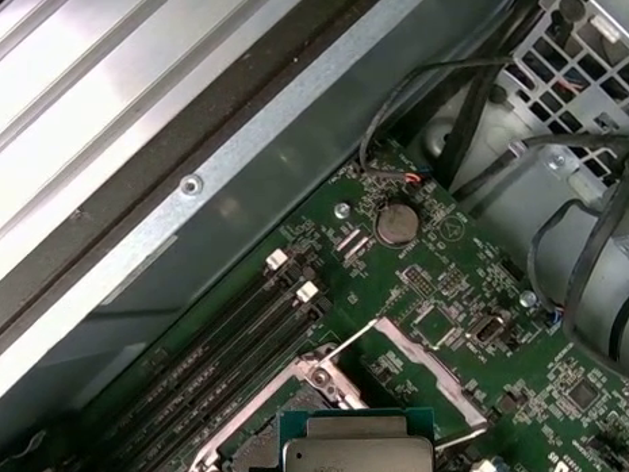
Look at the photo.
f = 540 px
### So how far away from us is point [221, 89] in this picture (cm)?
around 12 cm

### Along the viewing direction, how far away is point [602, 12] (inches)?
around 8 in

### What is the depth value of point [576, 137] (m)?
around 0.25 m

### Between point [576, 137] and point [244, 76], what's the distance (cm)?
around 19 cm

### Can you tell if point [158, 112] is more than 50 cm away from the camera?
no

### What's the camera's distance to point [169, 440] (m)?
around 0.26 m

